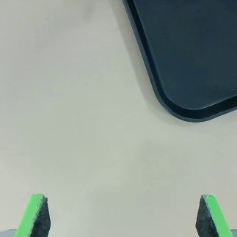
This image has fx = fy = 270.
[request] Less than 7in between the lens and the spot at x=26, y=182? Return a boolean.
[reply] false
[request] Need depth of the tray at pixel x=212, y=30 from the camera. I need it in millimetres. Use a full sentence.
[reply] The z-distance from the camera to the tray at pixel x=212, y=30 is 318mm.
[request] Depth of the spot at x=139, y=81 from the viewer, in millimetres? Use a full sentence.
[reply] The depth of the spot at x=139, y=81 is 324mm.
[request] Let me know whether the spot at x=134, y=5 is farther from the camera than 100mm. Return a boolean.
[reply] true
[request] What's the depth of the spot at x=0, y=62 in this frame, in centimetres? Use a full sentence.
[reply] From where the picture was taken, the spot at x=0, y=62 is about 30cm away.
